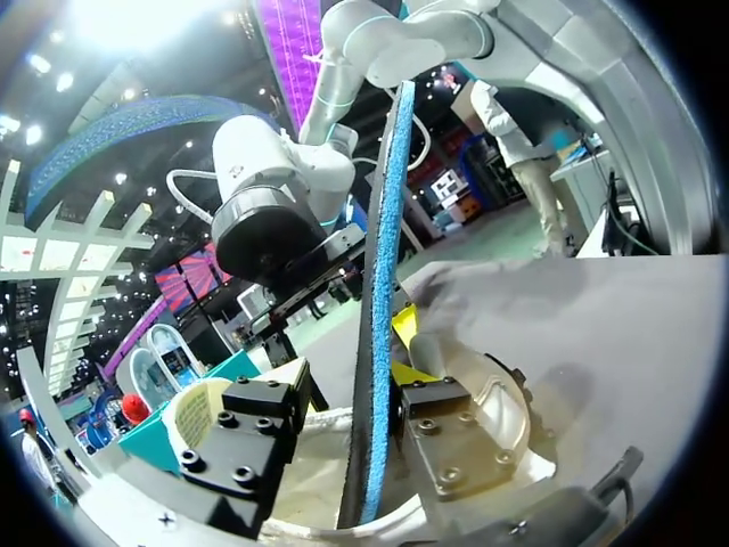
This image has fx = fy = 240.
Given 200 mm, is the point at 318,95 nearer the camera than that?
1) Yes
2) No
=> 2) No
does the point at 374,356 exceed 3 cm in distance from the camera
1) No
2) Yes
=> 2) Yes
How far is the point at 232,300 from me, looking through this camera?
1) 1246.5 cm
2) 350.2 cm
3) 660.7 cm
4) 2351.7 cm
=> 3) 660.7 cm
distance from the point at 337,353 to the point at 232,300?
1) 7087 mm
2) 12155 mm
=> 1) 7087 mm
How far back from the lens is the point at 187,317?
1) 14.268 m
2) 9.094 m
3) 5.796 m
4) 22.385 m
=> 3) 5.796 m
